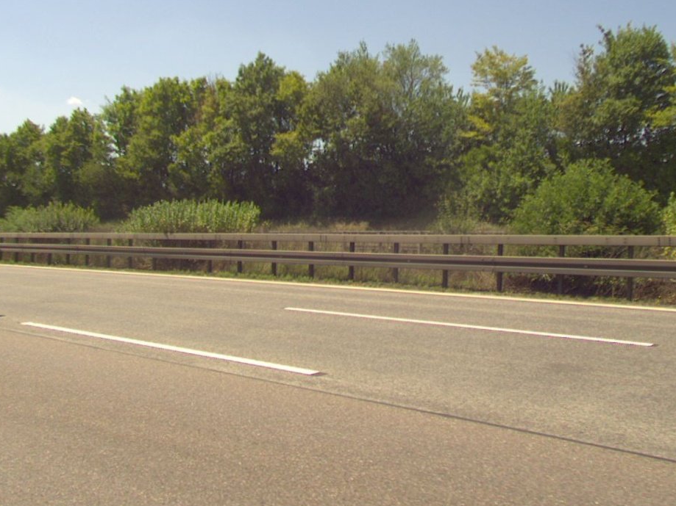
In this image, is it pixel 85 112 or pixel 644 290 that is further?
pixel 85 112

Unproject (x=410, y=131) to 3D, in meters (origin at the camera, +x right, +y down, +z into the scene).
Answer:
(4.60, -7.55, 46.23)

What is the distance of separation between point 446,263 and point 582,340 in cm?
655

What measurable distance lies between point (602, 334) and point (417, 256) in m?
6.87

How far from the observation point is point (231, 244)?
21.2m

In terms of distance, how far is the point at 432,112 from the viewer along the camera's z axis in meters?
46.3

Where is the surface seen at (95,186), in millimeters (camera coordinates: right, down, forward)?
(-22891, -6190, 68987)

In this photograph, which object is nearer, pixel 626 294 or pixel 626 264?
pixel 626 264

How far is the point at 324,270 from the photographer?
61.5 feet

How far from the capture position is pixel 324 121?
49.2m

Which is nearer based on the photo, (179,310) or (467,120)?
(179,310)

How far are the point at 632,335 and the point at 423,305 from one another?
4221 millimetres

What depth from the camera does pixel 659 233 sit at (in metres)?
14.7

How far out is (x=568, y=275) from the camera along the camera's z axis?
44.6 feet

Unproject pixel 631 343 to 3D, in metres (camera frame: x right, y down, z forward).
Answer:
(3.42, 1.02, 8.61)

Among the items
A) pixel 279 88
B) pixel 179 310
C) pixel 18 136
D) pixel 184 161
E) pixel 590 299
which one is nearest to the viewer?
pixel 179 310

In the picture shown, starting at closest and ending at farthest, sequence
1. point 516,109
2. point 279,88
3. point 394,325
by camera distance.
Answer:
point 394,325 → point 516,109 → point 279,88

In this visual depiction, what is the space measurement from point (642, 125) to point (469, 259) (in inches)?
946

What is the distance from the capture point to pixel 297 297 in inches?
579

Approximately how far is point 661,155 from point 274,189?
2622 centimetres

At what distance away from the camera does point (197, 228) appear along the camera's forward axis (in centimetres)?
2248

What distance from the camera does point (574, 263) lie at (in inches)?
535

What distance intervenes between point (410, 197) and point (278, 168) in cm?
1679
